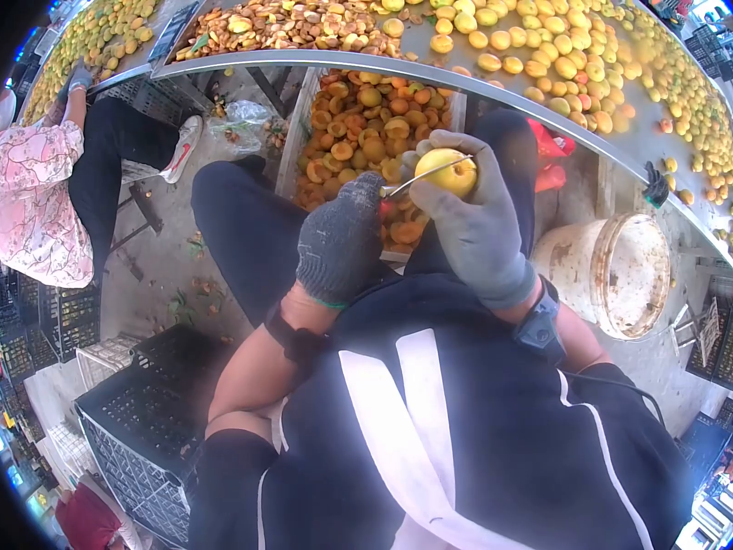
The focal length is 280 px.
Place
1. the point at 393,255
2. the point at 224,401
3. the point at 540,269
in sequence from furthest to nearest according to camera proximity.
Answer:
the point at 540,269
the point at 393,255
the point at 224,401

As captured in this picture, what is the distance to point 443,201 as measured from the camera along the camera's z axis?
0.638 ft

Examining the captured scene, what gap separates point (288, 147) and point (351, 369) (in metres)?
0.46

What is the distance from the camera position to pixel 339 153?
1.741 ft

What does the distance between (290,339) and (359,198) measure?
0.486 feet

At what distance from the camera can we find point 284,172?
51.9 cm

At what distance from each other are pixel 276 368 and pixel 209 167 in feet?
1.03

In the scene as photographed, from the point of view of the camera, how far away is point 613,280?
0.66 m

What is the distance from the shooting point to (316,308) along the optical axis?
10.51 inches

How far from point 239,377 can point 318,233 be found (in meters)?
0.18

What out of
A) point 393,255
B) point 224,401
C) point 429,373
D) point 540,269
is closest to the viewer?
point 429,373

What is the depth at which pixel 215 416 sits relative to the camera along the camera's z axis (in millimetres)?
258

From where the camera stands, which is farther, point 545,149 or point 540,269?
point 540,269

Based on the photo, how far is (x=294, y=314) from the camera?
0.887 ft

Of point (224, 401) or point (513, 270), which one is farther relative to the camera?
point (224, 401)

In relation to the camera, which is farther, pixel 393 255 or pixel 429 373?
pixel 393 255

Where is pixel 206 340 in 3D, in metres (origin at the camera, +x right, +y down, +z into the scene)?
(-0.512, 0.203, 0.774)

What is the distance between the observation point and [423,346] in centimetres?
22.3

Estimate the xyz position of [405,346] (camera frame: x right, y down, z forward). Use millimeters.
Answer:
(32, 59, 226)

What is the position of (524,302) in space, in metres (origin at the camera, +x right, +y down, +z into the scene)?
(0.134, 0.023, 0.212)

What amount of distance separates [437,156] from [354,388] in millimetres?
189

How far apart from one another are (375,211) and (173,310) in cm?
89.0

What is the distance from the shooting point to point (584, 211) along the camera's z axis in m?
0.80
